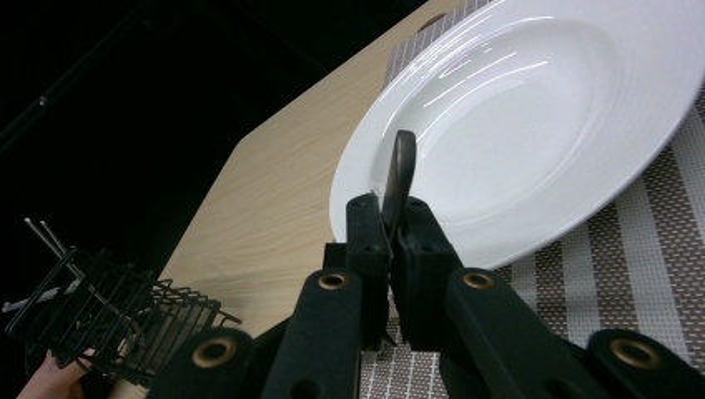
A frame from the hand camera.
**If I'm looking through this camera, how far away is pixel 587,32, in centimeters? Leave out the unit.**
18.9

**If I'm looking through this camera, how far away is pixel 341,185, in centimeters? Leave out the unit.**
26.6

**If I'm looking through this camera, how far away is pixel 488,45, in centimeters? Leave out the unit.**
25.0

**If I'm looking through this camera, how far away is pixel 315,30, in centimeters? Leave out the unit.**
166.9

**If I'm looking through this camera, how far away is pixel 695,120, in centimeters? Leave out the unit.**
15.1

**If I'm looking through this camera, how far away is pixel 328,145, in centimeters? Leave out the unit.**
42.8

